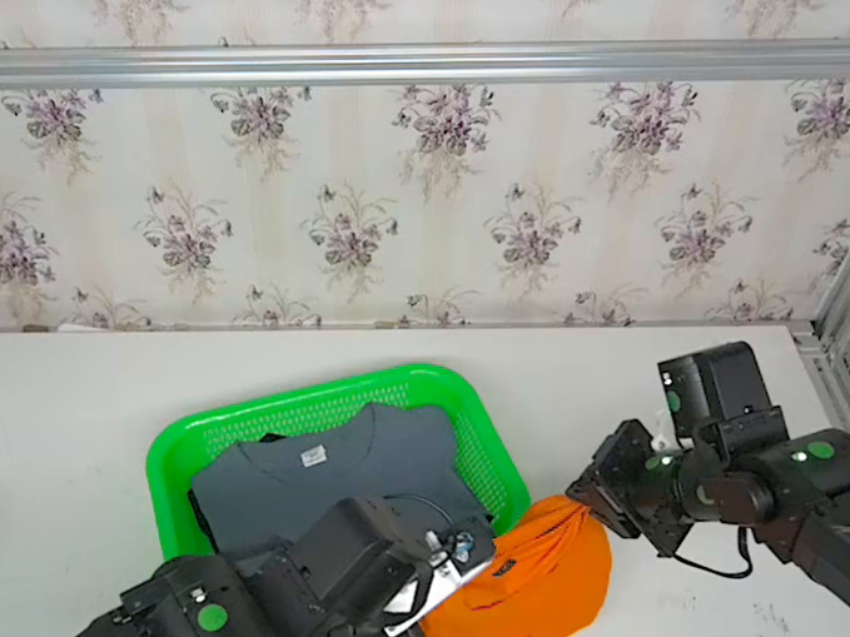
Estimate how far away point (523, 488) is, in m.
0.952
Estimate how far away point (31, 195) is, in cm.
112.4
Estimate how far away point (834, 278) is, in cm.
121.4
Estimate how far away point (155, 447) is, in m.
0.993
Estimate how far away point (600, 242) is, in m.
1.184
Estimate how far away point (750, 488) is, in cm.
57.2
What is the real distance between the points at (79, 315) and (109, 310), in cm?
4.2
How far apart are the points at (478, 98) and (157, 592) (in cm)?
75.0
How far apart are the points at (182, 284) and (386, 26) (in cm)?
43.7
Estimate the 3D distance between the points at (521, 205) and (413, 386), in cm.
27.5
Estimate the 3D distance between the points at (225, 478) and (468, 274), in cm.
43.1
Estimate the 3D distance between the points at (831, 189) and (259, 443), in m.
0.754
